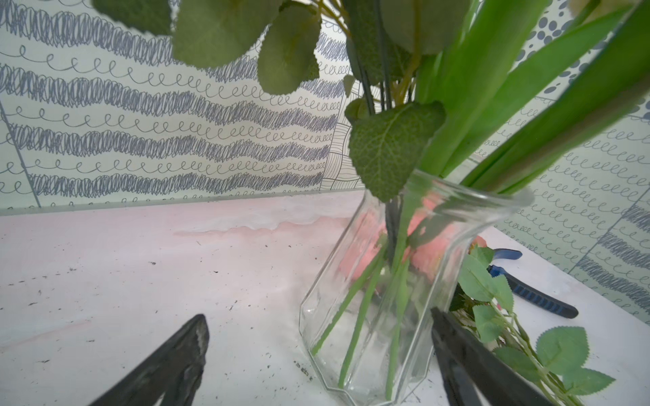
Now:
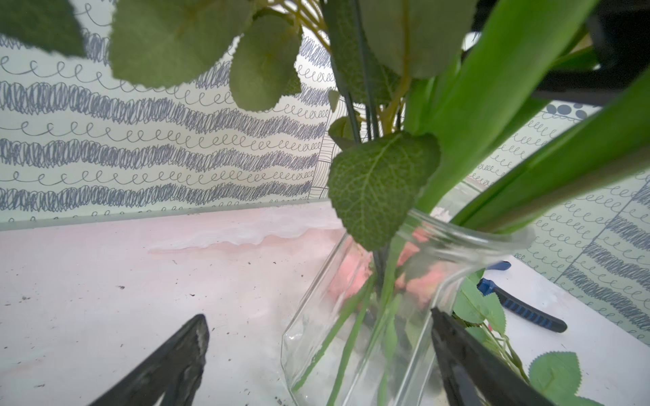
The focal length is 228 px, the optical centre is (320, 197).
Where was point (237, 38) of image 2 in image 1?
[267, 26]
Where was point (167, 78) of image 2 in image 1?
[213, 60]
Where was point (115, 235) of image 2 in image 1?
[144, 219]
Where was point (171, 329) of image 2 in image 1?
[198, 299]
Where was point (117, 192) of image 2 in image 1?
[144, 180]
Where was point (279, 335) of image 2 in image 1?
[296, 309]
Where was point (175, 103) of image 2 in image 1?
[197, 96]
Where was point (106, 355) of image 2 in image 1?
[144, 319]
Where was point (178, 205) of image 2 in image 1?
[198, 194]
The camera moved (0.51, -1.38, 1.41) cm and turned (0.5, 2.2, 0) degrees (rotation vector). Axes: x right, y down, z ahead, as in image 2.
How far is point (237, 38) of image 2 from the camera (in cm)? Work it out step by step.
Same point in image 1: (267, 26)
Lens distortion: small, but non-square pixels can throw off triangulation
Depth ≈ 9.4 cm
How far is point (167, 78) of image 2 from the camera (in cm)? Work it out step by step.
Same point in image 1: (213, 60)
Lens distortion: small, but non-square pixels can throw off triangulation
Depth ≈ 7.8 cm
